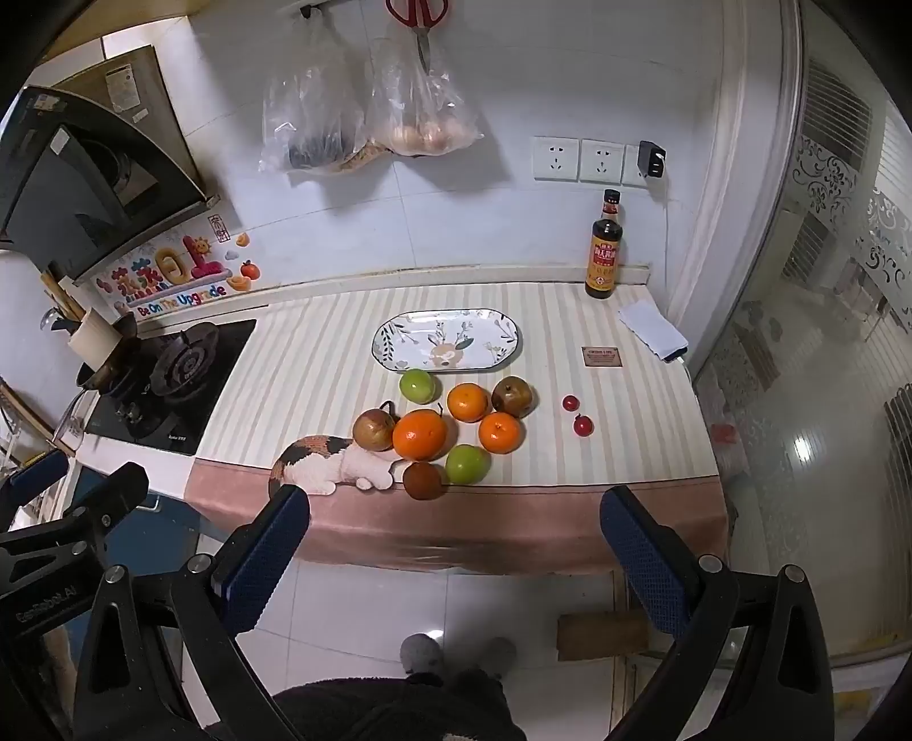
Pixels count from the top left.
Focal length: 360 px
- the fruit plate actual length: 11 inches
